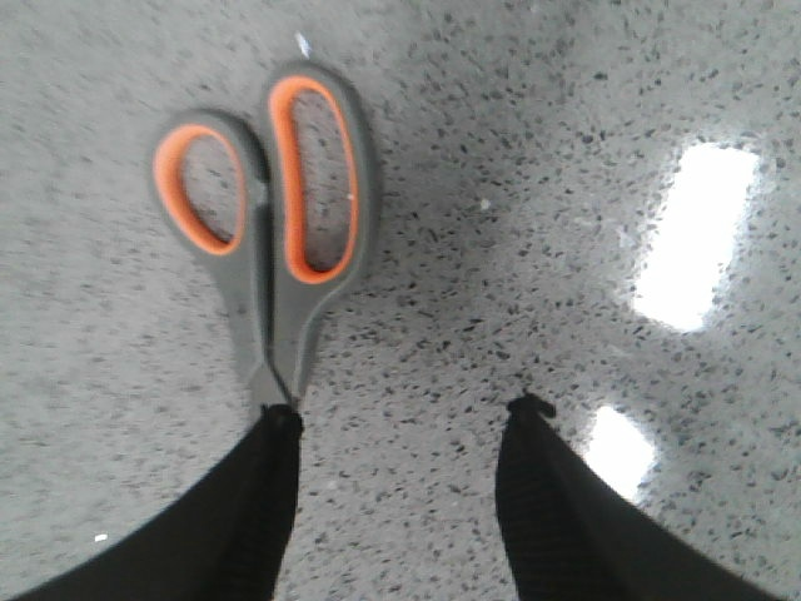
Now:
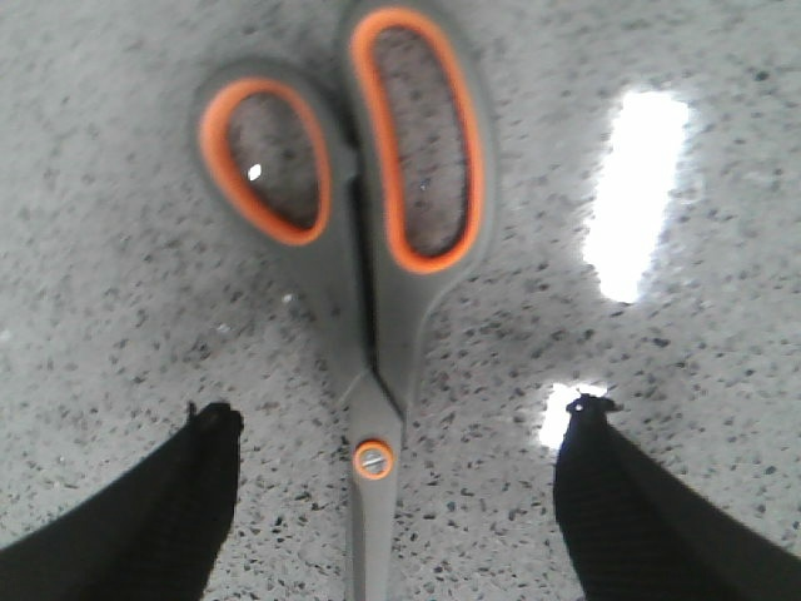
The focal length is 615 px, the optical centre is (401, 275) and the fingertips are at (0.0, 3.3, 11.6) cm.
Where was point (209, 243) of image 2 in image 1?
[159, 252]
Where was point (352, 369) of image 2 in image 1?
[252, 360]
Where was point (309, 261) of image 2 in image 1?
[226, 269]
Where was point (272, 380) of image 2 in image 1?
[198, 367]
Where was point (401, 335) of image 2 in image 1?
[291, 334]
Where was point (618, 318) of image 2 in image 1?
[470, 332]
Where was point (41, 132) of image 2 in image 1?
[50, 158]
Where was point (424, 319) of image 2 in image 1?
[309, 322]
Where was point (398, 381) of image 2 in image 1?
[288, 372]
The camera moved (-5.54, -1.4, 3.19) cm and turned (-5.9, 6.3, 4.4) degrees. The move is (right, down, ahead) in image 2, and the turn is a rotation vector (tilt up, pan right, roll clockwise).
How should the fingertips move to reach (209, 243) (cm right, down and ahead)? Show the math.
Same point in image 1: (159, 252)
Lens distortion: small
With the camera's turn undone = (159, 252) rotated by (5.9, -6.3, -4.4) degrees = (71, 208)
Disparity in x = 71 - 209 = -138 px
Pixels from centre = 71 - 401 = -330 px
Depth = (focal length * move right - pixels from centre * move ahead) / disparity = (615 * (-5.54) - (-330) * 3.19) / (-138) = (-3407.1 - (-1052.7)) / (-138) = -2354.4 / (-138) = 17.1 cm
Right of the camera = (x - centre x) * depth / focal length = (209 - 401) * 17.1 / 615 = -5.3 cm
Down from the camera = (y - centre y) * depth / focal length = (243 - 275) * 17.1 / 615 = -0.9 cm
From the fingertips = (right, down, depth) - fingertips = (-5.3, -0.9, 17.1) - (0.0, 3.3, 11.6) = (-5.3, -4.2, 5.5) cm
Between the fingers? no
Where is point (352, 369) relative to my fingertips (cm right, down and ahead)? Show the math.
Same point in image 1: (252, 360)
Lens distortion: small
With the camera's turn undone = (252, 360) rotated by (5.9, -6.3, -4.4) degrees = (185, 312)
Disparity in x = 185 - 352 = -167 px
Pixels from centre = 185 - 401 = -216 px
Depth = (focal length * move right - pixels from centre * move ahead) / disparity = (615 * (-5.54) - (-216) * 3.19) / (-167) = (-3407.1 - (-689.04)) / (-167) = -2718.06 / (-167) = 16.3 cm
Right of the camera = (x - centre x) * depth / focal length = (352 - 401) * 16.3 / 615 = -1.3 cm
Down from the camera = (y - centre y) * depth / focal length = (369 - 275) * 16.3 / 615 = 2.5 cm
From the fingertips = (right, down, depth) - fingertips = (-1.3, 2.5, 16.3) - (0.0, 3.3, 11.6) = (-1.3, -0.8, 4.7) cm
Between the fingers? no
